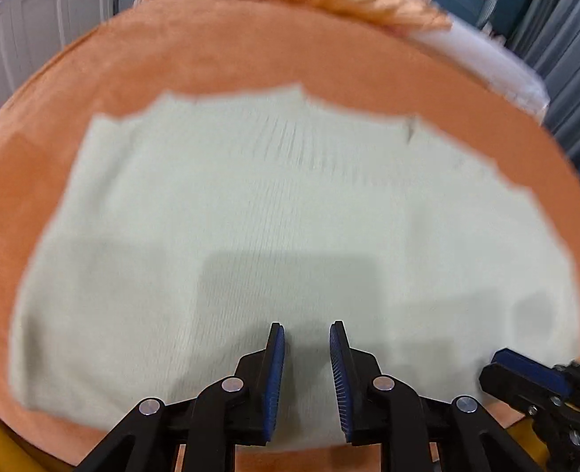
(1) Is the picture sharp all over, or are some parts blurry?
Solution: Some parts are blurry, especially toward the top of the picture, while the dark gripper at the bottom is clearer.
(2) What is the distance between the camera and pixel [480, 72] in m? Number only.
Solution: 0.711
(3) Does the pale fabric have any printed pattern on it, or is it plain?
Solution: It looks plain, with no printed pattern, just a few soft creases and shadows.
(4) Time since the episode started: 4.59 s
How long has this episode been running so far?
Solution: It has been running for 4.59 seconds.
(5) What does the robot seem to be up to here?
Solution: It seems to be getting ready to handle or fold the piece of cloth laid out in front of it.
